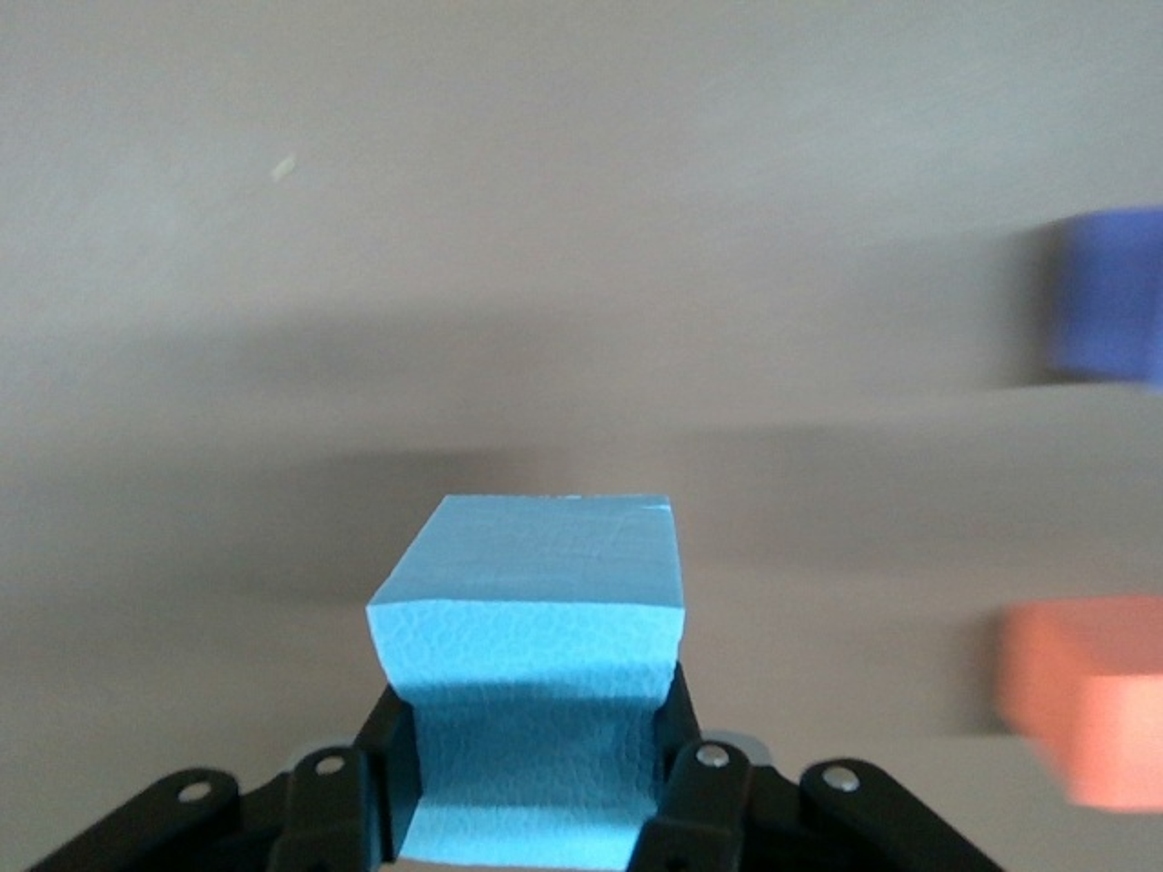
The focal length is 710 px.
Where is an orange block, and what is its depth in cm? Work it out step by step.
Position in the image: (1080, 689)
Edge pixels: (1080, 600), (1080, 802)
Span in the image = 802 - 600 = 202 px
True span: about 8.4 cm
Depth = focal length * true span / span in the image = 710 * 8.4 / 202 = 29.5 cm
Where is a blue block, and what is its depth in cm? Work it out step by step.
Position in the image: (1109, 326)
Edge pixels: (1107, 213), (1107, 376)
Span in the image = 376 - 213 = 163 px
True span: about 6.0 cm
Depth = focal length * true span / span in the image = 710 * 6.0 / 163 = 26.1 cm
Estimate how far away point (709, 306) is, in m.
0.286
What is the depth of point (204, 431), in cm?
31.1
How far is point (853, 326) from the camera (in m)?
0.285
